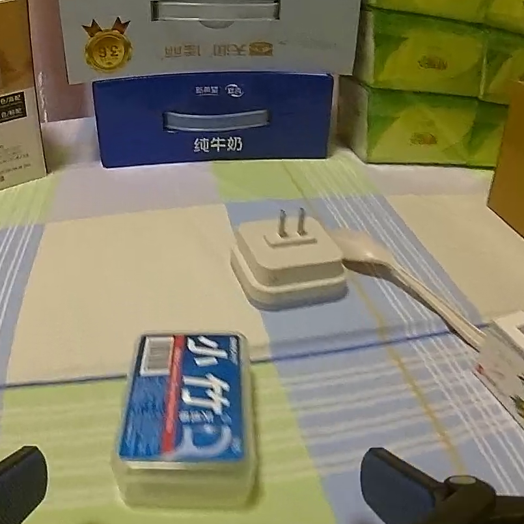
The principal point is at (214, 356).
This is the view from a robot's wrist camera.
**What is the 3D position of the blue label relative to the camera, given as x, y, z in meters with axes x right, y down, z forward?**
(-0.007, 0.033, 0.192)

